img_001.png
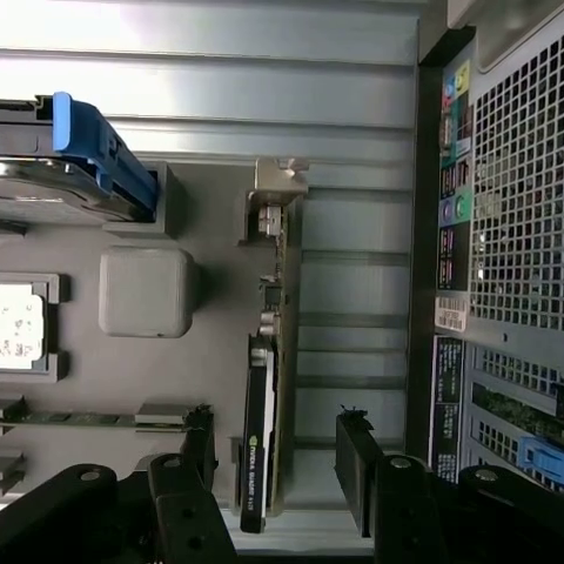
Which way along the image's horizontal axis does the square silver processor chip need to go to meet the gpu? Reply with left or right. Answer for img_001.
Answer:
right
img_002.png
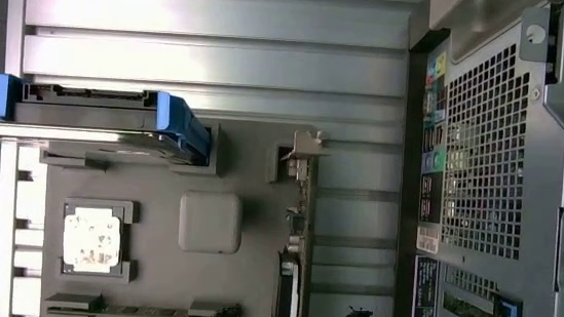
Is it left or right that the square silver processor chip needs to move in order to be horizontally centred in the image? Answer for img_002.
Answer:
right
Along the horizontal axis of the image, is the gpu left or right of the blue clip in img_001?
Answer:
right
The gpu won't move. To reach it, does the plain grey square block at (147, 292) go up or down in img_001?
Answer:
down
